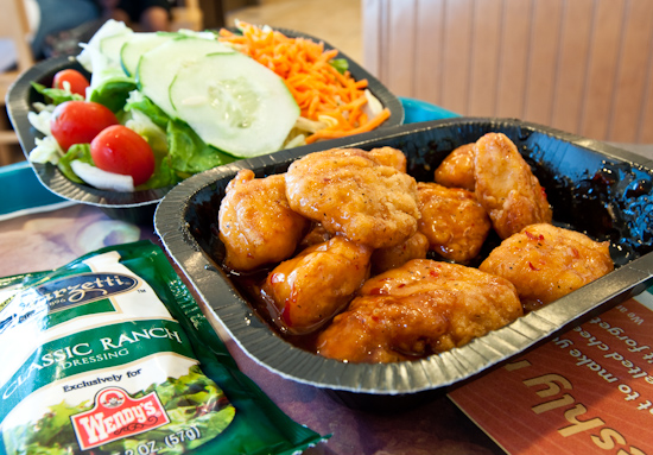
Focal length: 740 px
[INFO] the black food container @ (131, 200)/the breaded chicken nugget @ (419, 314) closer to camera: breaded chicken nugget
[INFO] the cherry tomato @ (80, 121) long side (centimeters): 2.6
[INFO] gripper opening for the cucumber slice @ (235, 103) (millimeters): 52
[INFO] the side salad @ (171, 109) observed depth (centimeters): 30.2
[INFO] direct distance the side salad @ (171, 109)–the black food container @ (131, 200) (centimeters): 5.1
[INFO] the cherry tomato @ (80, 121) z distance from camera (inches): 11.8
